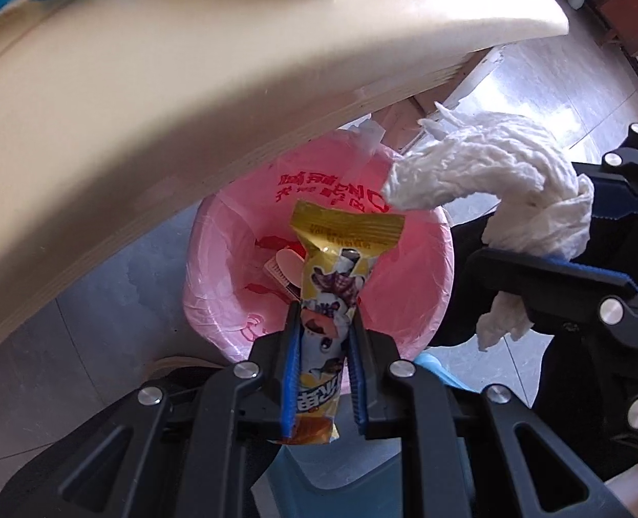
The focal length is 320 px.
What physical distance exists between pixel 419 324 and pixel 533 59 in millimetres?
1098

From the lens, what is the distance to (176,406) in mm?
69

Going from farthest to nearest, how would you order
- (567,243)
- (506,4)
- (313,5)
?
(506,4) → (313,5) → (567,243)

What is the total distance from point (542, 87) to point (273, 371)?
115.5 centimetres

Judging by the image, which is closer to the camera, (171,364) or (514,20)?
(514,20)

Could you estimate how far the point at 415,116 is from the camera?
318 millimetres

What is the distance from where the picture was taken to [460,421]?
0.07m

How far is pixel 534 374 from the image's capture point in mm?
622

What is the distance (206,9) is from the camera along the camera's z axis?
0.293 ft

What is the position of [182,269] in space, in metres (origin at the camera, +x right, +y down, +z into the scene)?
(-0.241, 0.021, 0.520)

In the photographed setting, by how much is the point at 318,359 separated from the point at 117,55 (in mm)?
135

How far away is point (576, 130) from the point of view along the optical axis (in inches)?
29.16

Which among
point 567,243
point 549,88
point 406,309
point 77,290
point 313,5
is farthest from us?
point 549,88

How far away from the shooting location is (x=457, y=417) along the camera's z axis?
6.5cm

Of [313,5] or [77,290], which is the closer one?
[313,5]

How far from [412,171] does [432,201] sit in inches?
0.45

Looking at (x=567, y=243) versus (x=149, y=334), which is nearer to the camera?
(x=567, y=243)

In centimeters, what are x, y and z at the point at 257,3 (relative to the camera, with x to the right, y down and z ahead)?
(-2.5, -10.0, 9.3)

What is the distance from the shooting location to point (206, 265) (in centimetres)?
27.5

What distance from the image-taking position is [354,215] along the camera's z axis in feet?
0.35

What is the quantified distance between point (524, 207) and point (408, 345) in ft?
0.77

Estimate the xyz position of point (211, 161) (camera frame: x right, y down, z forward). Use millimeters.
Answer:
(-42, -37, 113)

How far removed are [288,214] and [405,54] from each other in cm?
35.1
